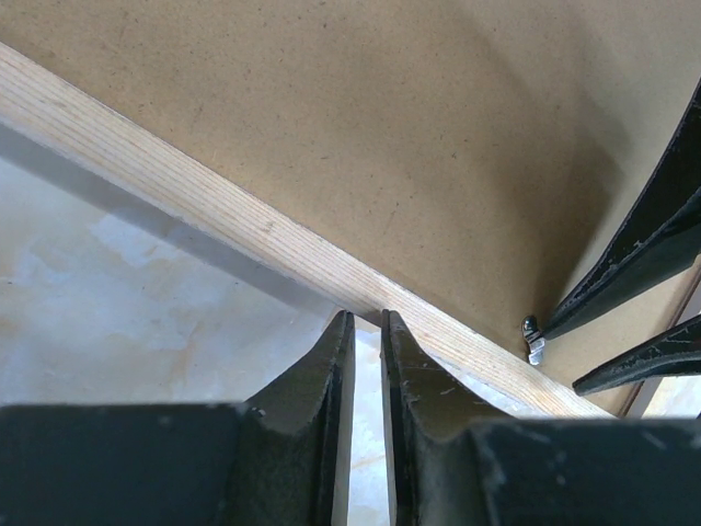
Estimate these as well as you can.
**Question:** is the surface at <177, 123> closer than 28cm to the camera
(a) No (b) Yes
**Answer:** b

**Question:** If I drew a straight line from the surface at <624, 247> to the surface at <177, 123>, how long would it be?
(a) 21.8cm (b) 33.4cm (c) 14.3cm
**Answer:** c

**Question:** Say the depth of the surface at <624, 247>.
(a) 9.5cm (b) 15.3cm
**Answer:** b

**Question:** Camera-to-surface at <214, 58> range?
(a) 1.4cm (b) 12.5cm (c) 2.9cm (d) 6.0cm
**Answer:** b

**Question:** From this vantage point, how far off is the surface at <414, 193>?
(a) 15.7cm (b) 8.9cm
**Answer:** a

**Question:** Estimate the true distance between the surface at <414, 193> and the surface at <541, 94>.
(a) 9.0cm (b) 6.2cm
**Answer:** b

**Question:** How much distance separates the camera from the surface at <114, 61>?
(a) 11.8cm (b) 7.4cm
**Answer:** a

